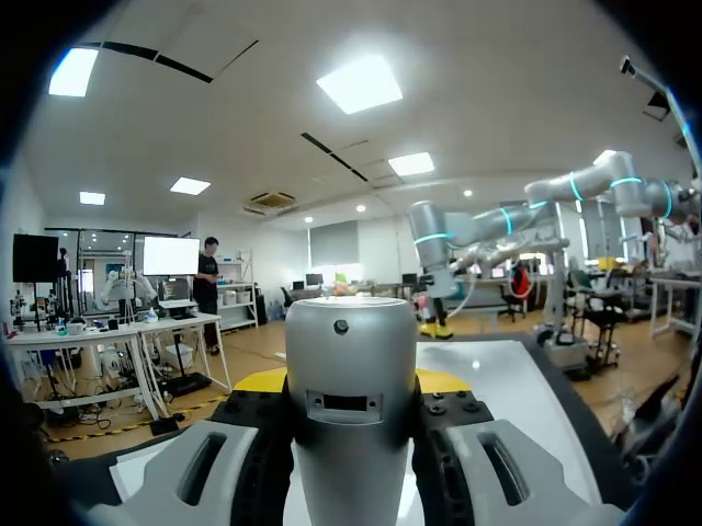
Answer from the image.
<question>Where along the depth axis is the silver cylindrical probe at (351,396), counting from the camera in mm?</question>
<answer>70</answer>
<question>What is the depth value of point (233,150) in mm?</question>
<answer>2307</answer>
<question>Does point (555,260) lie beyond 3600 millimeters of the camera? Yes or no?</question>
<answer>No.</answer>
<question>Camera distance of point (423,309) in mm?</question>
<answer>668</answer>
